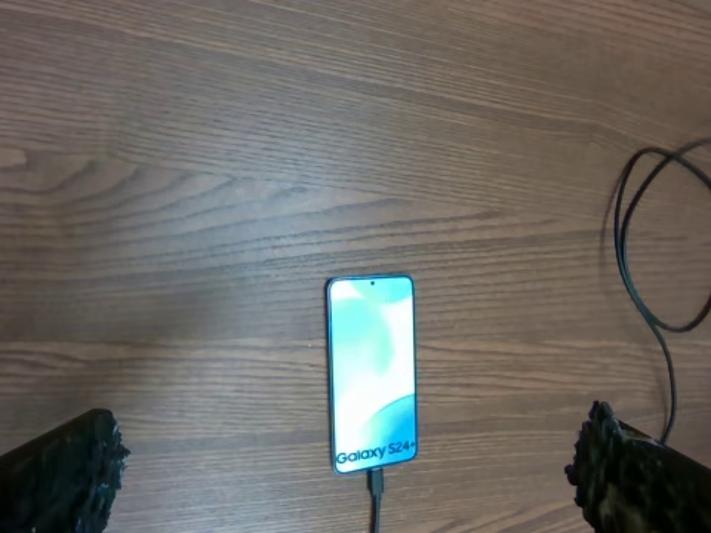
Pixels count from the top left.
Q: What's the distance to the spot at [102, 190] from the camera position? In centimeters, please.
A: 32.6 centimeters
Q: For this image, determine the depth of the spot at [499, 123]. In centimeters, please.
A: 44.5 centimeters
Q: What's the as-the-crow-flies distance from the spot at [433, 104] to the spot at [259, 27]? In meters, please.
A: 0.156 meters
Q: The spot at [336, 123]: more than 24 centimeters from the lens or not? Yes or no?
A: yes
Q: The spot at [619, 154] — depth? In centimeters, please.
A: 50.2 centimeters
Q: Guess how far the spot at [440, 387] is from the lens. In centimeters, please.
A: 42.7 centimeters
